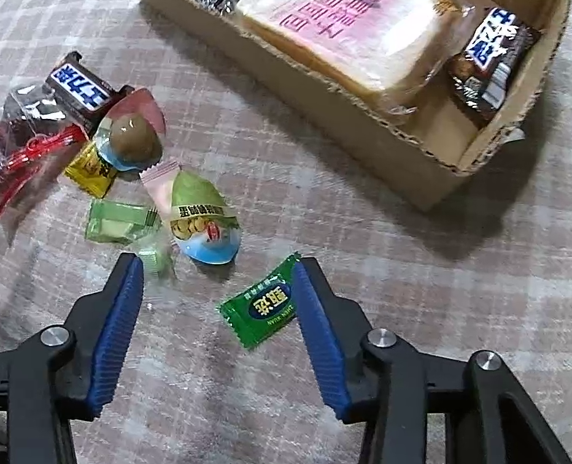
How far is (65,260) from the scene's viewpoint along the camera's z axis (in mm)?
195

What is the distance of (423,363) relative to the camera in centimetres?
7.8

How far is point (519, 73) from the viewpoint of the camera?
17.0cm

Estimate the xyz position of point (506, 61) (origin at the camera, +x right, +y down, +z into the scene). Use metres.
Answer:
(0.124, -0.083, 0.164)

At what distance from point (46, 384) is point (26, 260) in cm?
18.1

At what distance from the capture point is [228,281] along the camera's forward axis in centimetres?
18.6

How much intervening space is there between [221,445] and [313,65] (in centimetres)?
19.4

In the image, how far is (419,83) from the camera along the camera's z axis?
16.3cm

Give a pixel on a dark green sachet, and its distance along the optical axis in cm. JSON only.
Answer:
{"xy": [261, 309], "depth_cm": 17.8}

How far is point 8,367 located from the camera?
0.063m

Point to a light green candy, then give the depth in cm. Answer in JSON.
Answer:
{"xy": [116, 219], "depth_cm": 19.4}

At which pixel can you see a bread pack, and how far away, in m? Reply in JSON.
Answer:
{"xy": [340, 26], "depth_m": 0.158}

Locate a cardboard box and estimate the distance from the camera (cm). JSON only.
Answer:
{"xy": [512, 124], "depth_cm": 12.3}

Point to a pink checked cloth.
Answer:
(549,303)

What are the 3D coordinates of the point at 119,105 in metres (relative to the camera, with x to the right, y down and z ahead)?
(-0.094, -0.071, 0.191)

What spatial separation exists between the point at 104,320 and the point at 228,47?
0.506ft

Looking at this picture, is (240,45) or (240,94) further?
(240,94)

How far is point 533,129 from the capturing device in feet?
0.608

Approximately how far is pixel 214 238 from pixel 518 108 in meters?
0.148

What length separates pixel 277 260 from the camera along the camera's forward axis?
18.7 cm

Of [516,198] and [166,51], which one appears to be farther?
[166,51]

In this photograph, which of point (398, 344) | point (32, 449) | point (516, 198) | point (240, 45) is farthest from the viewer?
point (516, 198)
